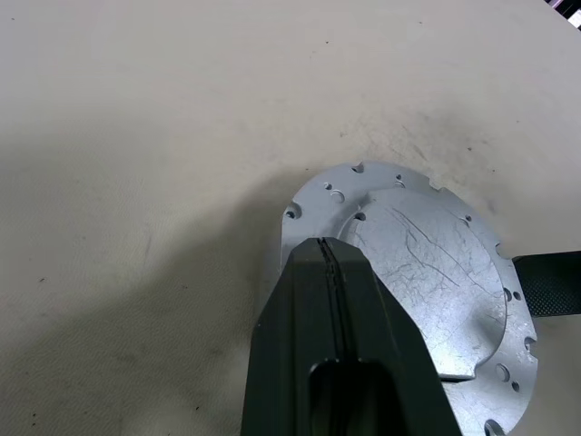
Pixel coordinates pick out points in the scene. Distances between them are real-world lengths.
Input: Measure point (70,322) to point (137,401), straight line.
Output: 29 mm
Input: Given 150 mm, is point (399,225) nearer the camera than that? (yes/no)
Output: Yes
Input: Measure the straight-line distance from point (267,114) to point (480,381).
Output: 129 mm
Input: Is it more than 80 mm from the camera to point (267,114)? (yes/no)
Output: Yes
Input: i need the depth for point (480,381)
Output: 102 mm
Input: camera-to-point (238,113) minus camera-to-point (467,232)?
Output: 32 mm
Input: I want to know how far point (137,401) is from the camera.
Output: 96 mm
